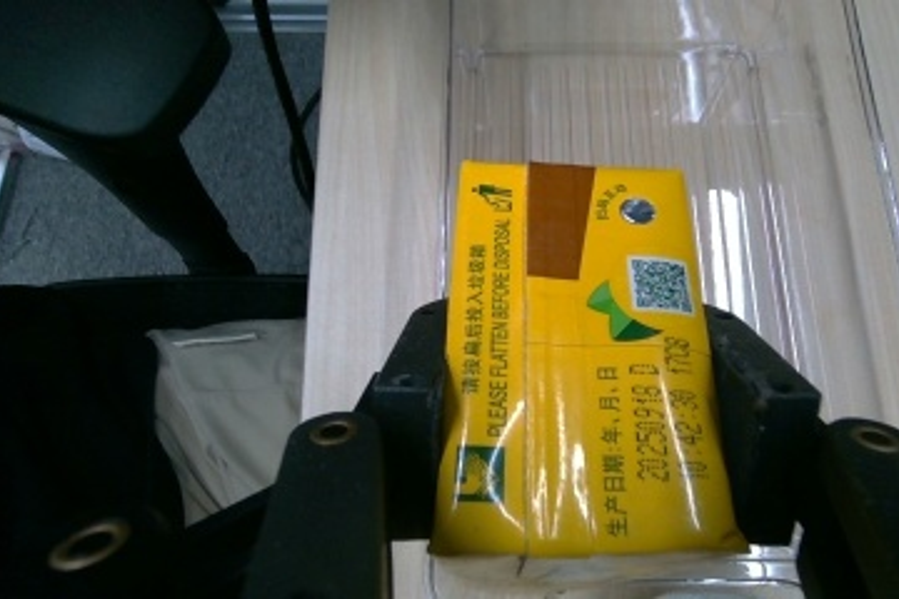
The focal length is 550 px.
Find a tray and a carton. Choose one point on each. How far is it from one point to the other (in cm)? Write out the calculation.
Tray: at (800, 188), depth ≈ 27.2 cm
Carton: at (575, 363), depth ≈ 6.9 cm
Offset in the image plane ≈ 15.0 cm
Depth offset = 27.2 − 6.9 = 20.3 cm
Distance = √(offset in the image plane² + depth offset²) = √(15.0² + 20.3²) = 25.2 cm
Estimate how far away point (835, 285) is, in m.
0.257
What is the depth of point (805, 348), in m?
0.248
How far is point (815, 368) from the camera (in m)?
0.245
